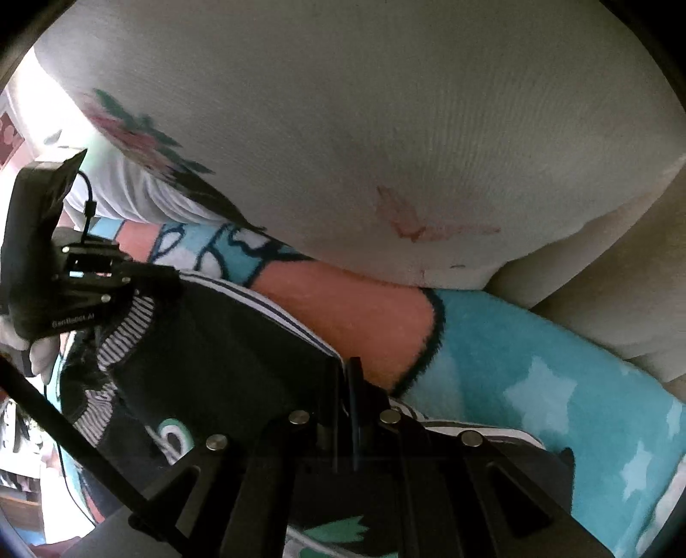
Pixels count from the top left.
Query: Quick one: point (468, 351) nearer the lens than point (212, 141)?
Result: Nope
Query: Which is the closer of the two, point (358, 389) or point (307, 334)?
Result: That's point (358, 389).
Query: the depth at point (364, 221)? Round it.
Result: About 0.10 metres.
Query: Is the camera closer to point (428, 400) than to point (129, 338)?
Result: Yep
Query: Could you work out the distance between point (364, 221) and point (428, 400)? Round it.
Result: I get 0.12 metres.
